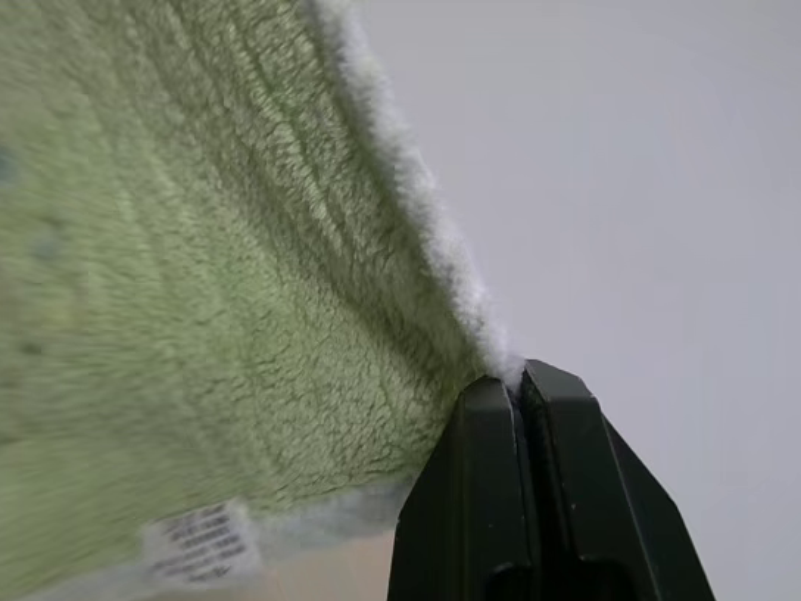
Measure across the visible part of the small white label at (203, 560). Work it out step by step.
True span ~ 1.5 cm
Endpoints: (191, 512), (210, 588)
Apparent span = sqrt((210 - 191)**2 + (588 - 512)**2) = 78 px
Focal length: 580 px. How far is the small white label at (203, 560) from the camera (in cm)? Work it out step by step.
Distance = focal length * true span / apparent span = 580 * 1.5 / 78 = 11.2 cm
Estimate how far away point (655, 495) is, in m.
0.069
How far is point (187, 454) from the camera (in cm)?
10.9
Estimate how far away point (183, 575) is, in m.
0.111
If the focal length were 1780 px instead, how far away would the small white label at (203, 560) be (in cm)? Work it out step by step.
Distance = focal length * true span / apparent span = 1780 * 1.5 / 78 = 34.2 cm
